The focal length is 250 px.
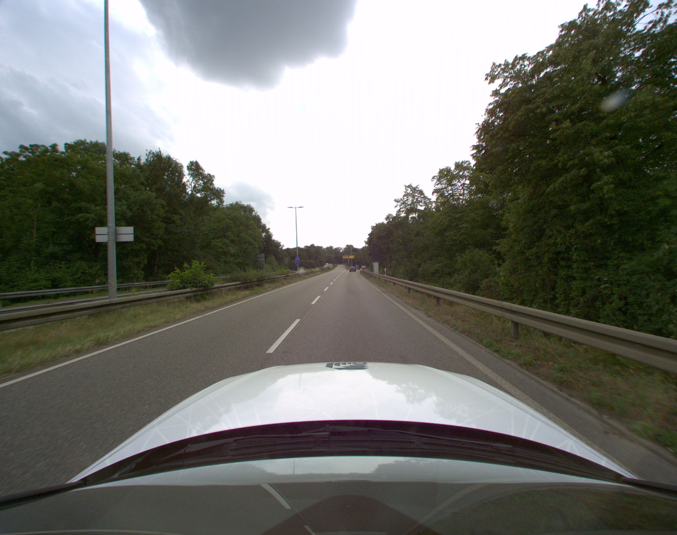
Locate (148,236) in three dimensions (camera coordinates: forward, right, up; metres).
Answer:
(24.82, -19.10, 2.88)

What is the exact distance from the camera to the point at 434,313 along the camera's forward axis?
7359 millimetres

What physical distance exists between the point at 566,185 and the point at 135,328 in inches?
482

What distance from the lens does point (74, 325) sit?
566cm

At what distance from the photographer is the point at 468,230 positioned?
89.1ft

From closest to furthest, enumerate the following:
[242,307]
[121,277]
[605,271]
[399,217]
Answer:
[605,271]
[242,307]
[121,277]
[399,217]

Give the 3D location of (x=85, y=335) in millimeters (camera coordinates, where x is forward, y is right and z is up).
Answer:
(5326, -5420, -1431)

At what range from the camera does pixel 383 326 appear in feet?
20.4

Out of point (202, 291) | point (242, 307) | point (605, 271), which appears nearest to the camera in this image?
point (605, 271)

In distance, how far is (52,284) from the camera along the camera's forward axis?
19.4 meters

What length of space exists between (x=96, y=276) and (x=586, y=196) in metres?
32.6

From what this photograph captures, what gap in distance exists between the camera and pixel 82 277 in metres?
21.1

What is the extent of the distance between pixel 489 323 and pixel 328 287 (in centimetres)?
1325

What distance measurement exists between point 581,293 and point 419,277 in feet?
47.3

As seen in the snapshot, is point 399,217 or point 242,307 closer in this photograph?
point 242,307

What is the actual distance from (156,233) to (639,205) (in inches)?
1267

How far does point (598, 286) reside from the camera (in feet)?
22.3

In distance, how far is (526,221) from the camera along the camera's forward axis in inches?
340

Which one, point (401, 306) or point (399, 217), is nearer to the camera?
point (401, 306)

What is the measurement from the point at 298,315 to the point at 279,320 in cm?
82

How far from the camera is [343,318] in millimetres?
7360

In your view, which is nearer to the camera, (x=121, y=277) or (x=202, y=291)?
(x=202, y=291)

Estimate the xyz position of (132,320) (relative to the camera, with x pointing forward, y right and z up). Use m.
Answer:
(6.78, -5.65, -1.45)
